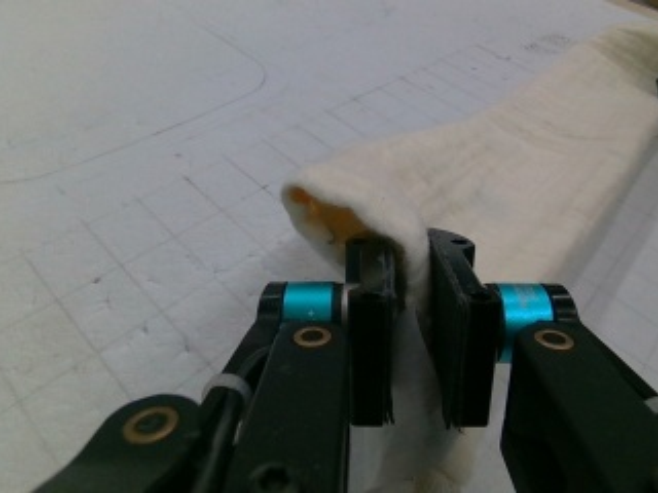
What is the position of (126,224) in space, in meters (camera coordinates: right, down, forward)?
(-0.071, -0.008, 0.162)

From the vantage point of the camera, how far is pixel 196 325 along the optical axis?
5.41 inches

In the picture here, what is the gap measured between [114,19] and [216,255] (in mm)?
194

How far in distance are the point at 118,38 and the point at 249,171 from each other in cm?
13.4

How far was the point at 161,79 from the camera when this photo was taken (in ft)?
0.746

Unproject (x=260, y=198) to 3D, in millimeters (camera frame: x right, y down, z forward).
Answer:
(-26, -19, 176)

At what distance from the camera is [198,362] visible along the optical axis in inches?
5.10

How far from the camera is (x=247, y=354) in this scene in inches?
2.97

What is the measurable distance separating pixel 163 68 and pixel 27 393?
172mm

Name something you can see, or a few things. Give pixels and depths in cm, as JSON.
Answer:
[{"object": "cloth", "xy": [543, 155], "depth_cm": 20.3}]

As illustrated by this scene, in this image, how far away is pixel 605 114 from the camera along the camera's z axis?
8.94 inches

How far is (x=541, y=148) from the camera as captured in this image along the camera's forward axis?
206 mm

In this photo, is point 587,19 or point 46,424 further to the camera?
point 587,19

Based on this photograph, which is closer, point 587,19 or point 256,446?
point 256,446

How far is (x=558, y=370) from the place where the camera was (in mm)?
61

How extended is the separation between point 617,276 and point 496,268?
0.051 metres

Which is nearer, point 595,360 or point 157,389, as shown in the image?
point 595,360

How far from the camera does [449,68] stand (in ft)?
0.862
